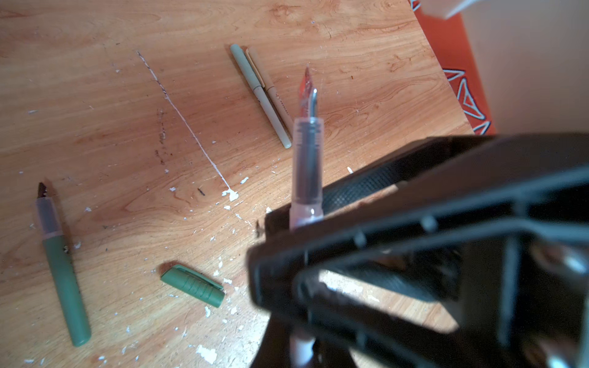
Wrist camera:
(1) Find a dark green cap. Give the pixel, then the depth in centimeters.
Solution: <192, 285>, 18.9 cm
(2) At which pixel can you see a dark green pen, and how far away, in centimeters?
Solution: <60, 267>, 15.9 cm
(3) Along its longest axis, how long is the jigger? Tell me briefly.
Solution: I don't see the jigger anywhere in the frame.
